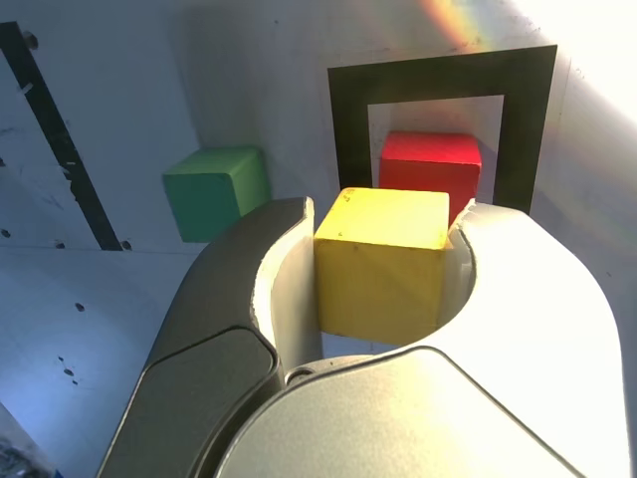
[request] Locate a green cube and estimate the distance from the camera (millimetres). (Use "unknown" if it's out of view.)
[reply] (x=214, y=190), 188mm
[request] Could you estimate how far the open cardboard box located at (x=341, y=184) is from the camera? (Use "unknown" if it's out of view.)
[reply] unknown
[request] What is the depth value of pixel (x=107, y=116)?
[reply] 228mm.
